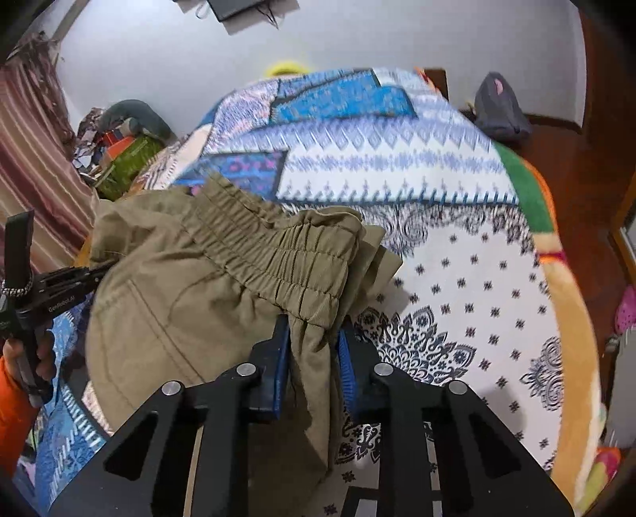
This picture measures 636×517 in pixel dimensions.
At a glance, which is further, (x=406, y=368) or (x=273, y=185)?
(x=273, y=185)

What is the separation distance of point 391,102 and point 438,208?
0.561 feet

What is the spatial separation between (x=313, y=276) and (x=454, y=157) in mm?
187

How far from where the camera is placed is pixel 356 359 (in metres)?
0.083

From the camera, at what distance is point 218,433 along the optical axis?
4.8 centimetres

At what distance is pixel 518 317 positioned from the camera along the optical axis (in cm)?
11.3

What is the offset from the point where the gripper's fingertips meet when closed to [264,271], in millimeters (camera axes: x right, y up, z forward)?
(-27, 33, 6)

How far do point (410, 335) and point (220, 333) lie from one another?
0.365ft

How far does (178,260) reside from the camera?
0.143 meters

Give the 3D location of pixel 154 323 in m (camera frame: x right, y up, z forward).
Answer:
(-0.091, -0.034, 0.119)

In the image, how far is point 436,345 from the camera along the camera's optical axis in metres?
0.129

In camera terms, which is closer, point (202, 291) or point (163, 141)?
point (202, 291)

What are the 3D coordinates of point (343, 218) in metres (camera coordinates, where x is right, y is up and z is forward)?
(0.016, 0.023, 0.123)

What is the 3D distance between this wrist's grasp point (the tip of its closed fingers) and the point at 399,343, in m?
0.055

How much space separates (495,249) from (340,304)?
130mm

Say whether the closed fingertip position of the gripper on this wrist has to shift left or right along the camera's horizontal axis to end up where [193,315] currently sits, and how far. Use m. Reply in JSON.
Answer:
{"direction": "left", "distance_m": 0.066}

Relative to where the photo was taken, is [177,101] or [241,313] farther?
[177,101]

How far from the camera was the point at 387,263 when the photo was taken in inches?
5.30

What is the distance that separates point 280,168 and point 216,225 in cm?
11.3

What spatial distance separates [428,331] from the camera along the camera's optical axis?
0.445ft

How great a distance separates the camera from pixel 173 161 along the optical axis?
523 mm

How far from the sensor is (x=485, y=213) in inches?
6.29

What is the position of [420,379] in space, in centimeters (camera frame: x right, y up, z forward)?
(6.4, -6.7, 12.1)

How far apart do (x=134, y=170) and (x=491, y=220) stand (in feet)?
5.781

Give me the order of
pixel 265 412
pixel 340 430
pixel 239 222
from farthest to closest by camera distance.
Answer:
pixel 239 222, pixel 340 430, pixel 265 412

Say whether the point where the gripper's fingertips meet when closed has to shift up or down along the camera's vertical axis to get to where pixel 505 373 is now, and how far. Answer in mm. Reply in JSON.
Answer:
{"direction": "down", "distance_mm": 28}

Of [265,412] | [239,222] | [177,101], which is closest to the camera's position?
[265,412]
